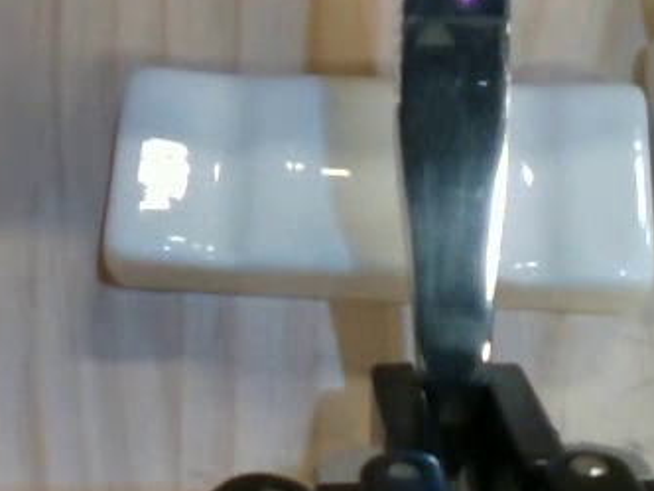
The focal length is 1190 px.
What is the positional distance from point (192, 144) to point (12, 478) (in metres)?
0.077

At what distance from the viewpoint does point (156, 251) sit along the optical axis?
23.0cm

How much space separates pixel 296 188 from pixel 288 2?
0.165 ft

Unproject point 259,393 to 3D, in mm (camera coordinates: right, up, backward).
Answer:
(-14, -30, -244)

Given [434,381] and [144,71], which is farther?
[144,71]

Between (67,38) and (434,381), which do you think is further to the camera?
(67,38)

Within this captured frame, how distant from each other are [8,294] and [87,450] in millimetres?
37

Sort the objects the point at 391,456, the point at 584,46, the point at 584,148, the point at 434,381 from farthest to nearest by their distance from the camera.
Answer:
the point at 584,46, the point at 584,148, the point at 434,381, the point at 391,456

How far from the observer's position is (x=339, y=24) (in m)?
0.260

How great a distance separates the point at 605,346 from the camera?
0.812 ft

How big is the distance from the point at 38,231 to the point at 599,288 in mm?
115

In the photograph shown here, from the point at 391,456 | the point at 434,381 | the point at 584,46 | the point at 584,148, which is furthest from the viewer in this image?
the point at 584,46

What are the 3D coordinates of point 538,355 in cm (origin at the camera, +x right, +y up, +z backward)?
(4.3, -2.2, -24.7)

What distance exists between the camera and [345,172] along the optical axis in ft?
0.768

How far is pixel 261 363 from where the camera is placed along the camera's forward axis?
0.805 feet

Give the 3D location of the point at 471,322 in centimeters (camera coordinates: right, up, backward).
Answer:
(2.1, -1.1, -17.4)

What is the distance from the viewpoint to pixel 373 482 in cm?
13.6

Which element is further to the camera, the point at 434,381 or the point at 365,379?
the point at 365,379

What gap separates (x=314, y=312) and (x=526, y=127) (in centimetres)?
5.7

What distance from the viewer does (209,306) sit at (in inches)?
9.73

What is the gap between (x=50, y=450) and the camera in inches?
9.49

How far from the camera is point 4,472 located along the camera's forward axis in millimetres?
240

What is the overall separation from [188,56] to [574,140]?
0.274 ft
